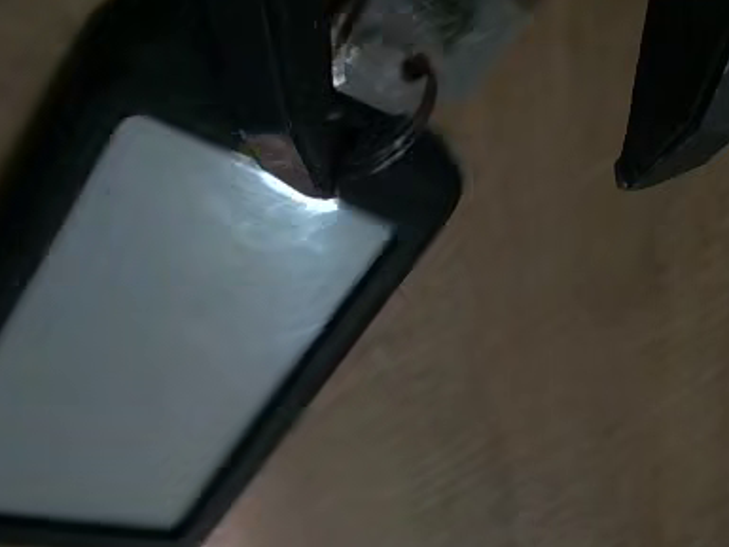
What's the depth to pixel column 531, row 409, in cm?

20.7 centimetres.

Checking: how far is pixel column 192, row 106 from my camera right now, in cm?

10.8 centimetres.

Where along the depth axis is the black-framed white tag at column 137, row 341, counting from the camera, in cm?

13.4 centimetres.

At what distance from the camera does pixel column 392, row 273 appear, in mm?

145 millimetres.

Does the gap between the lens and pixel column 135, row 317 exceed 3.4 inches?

Yes.

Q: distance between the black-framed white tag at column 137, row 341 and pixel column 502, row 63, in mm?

80 millimetres.

